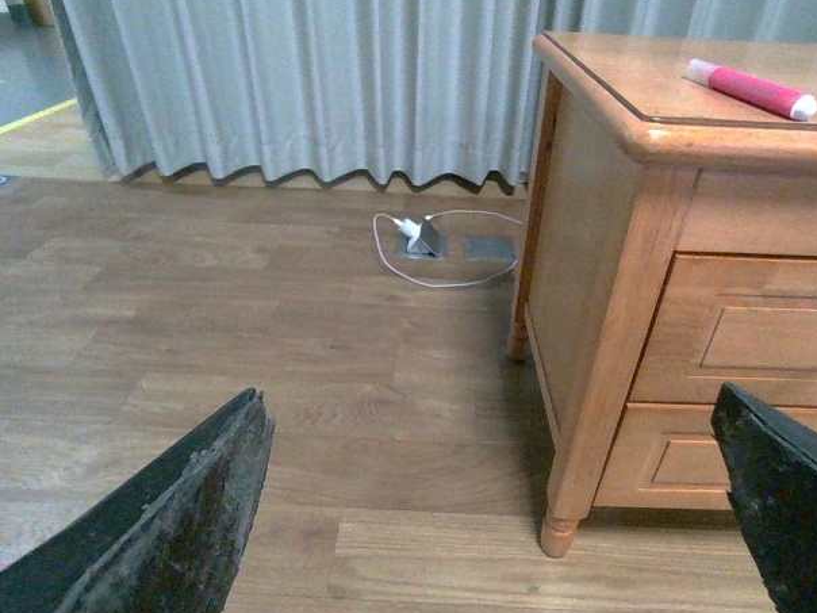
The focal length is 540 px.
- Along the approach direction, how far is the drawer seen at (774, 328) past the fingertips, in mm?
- Around 290 millimeters
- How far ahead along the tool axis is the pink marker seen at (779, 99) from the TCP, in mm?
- Around 293 millimeters
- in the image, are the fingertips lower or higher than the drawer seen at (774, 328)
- Lower
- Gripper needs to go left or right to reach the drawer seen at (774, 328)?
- Right
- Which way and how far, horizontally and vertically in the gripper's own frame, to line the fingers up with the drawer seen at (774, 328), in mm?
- Right 270 millimeters, then down 167 millimeters
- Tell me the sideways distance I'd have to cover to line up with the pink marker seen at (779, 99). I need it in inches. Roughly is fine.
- Right 9 inches
